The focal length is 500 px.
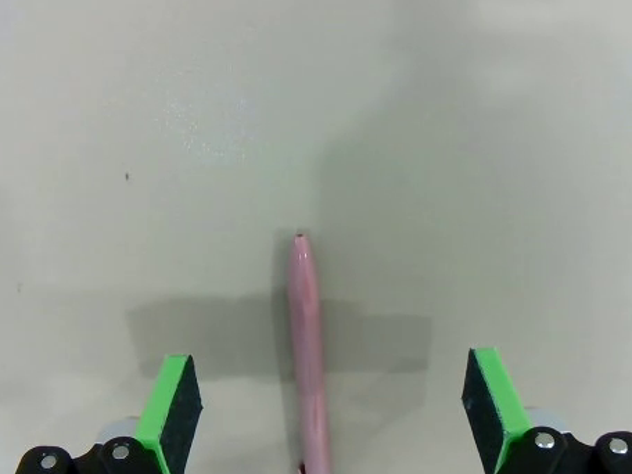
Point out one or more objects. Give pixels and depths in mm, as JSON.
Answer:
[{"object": "reddish-pink pen", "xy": [308, 383], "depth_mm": 160}]

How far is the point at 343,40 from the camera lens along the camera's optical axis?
124mm

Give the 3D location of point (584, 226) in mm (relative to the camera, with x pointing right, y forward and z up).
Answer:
(86, 146, 3)

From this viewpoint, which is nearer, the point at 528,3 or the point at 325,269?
the point at 528,3

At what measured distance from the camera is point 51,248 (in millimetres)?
146

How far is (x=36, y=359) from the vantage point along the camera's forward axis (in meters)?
0.163

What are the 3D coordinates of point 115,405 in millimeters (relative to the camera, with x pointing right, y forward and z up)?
(-75, 171, -63)

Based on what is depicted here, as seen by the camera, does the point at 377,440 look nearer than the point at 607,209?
No

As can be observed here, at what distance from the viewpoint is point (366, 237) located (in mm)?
146

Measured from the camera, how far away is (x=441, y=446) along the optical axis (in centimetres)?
18.0

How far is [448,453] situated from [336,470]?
4.5cm

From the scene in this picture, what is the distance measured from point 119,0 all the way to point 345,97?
0.068m

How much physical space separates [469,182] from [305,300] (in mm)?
59

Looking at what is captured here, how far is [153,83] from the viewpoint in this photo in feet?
0.419

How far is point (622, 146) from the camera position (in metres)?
0.135

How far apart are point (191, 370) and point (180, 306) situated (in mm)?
24

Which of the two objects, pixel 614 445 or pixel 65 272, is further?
pixel 65 272

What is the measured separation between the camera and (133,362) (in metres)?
0.163
